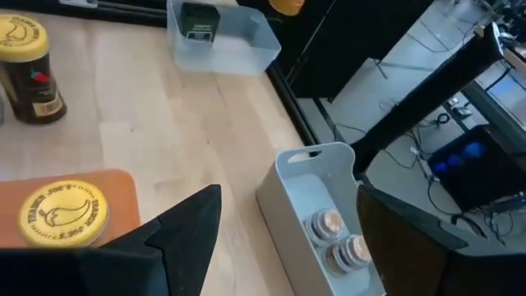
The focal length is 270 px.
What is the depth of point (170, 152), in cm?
35.4
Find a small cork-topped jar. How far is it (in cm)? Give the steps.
Location: (324, 225)
Edge pixels: (317, 212), (332, 242)
Apparent size = √((332 - 317)² + (242 - 212)²) = 34 px
True size ≈ 4.0 cm
Distance from the camera = focal length · true size / apparent size = 270 · 4.0 / 34 = 31.8 cm
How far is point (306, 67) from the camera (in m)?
1.661
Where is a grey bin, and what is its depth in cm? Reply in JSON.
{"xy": [309, 184], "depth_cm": 41.4}
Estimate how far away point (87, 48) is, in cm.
39.2
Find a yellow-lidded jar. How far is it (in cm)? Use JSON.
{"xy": [64, 215], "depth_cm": 17.3}
